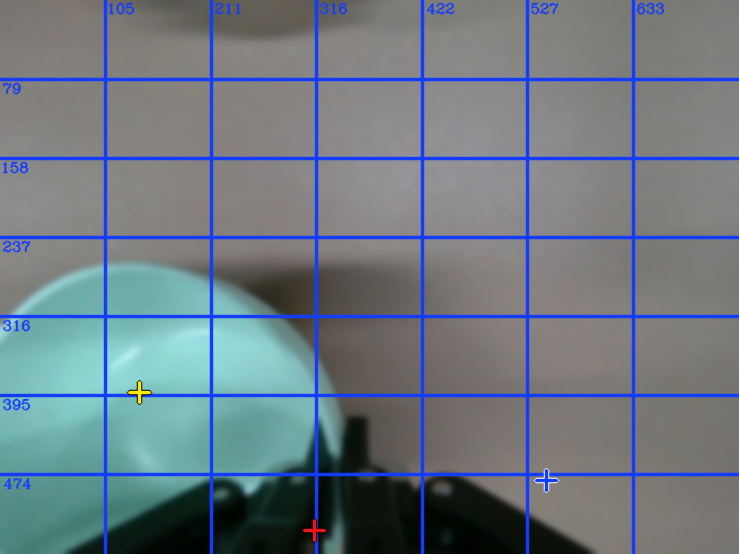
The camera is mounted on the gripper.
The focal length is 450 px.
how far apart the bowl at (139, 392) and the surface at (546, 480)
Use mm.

184 millimetres

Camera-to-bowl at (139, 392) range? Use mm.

181 millimetres

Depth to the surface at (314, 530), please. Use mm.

108 millimetres

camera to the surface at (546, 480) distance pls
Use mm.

206 millimetres

